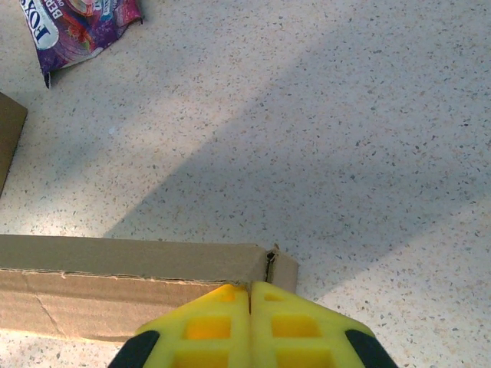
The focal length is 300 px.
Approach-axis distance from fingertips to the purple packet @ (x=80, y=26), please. 12.9 inches.
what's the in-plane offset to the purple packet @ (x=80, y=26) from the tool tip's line 7.8 inches left, 3.4 inches up.
